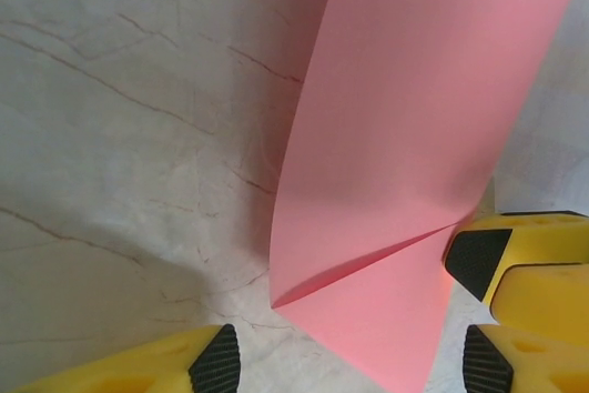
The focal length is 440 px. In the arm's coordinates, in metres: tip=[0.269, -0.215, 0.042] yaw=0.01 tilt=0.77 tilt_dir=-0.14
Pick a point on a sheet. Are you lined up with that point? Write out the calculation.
Sheet: at (430, 114)
Going straight down, the gripper lands at: (279, 286)
Error right in the image ≈ 0.051 m
Error up in the image ≈ 0.031 m
Image right, in the arm's axes = (cos(yaw), sin(yaw)) = (cos(0.01), sin(0.01)) = (1.000, 0.010)
Image up, in the arm's axes = (-sin(yaw), cos(yaw)) = (-0.010, 1.000)
Move = error right · image right + error up · image up = 0.051 · (1.000, 0.010) + 0.031 · (-0.010, 1.000) = (0.051, 0.032) m
Target = tip + move = (0.269, -0.215) + (0.051, 0.032) = (0.320, -0.183) m
Length of the move = √(0.051² + 0.032²) = 0.060 m
Lined up (within 0.02 m)? 0.060 ≥ 0.02, so no
